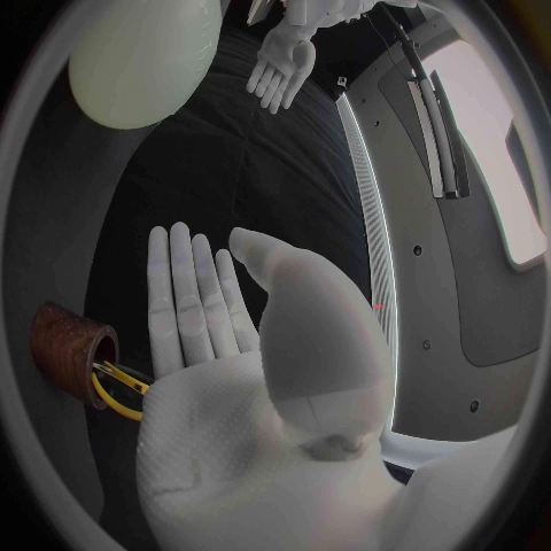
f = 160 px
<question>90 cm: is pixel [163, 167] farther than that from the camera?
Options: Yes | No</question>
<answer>No</answer>
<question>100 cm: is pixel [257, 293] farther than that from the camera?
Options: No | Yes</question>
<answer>No</answer>
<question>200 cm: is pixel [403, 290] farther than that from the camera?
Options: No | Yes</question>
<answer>No</answer>
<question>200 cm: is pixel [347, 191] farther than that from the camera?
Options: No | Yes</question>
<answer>No</answer>
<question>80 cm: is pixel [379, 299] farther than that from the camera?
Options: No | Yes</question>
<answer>Yes</answer>
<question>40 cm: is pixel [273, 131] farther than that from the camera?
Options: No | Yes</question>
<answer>Yes</answer>
